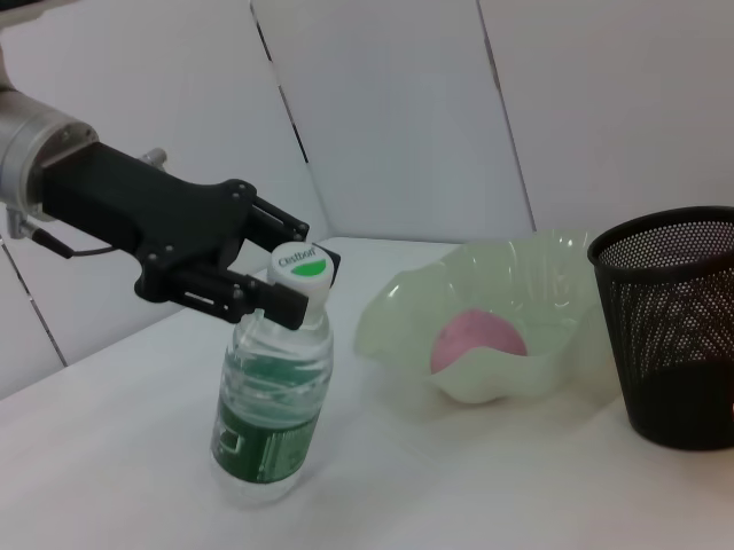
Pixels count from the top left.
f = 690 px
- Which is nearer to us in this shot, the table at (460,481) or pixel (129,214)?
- Pixel (129,214).
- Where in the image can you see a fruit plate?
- (403,316)
